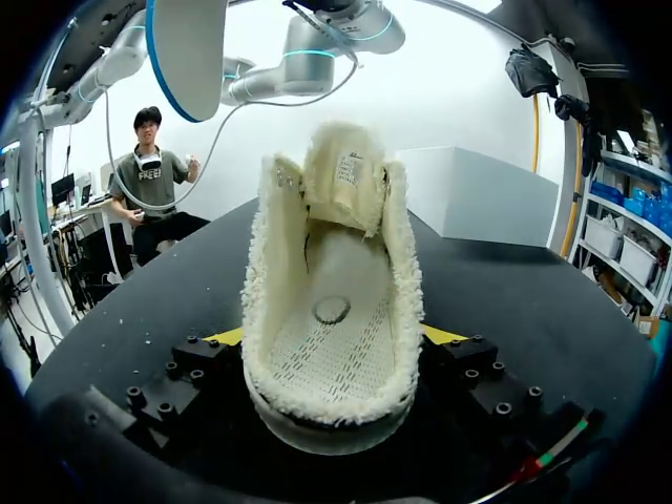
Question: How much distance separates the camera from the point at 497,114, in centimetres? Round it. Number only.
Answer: 114

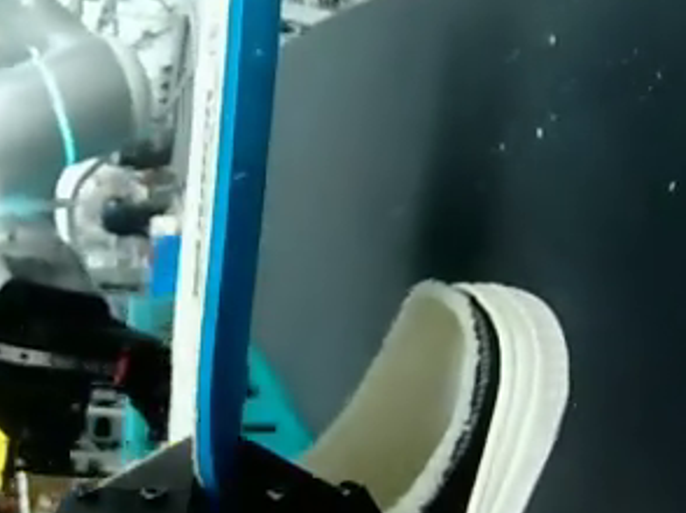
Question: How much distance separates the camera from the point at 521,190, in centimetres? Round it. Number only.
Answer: 22

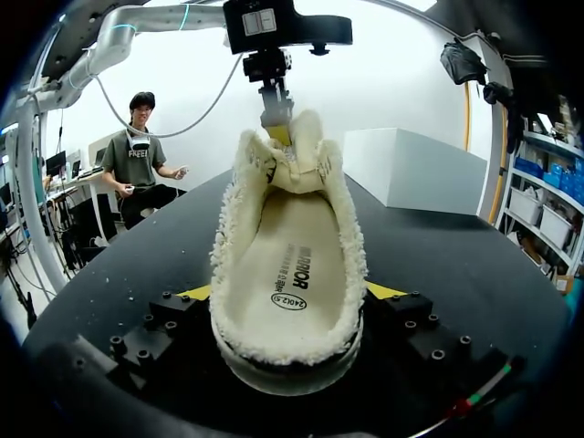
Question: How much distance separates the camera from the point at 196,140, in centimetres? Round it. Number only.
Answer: 143

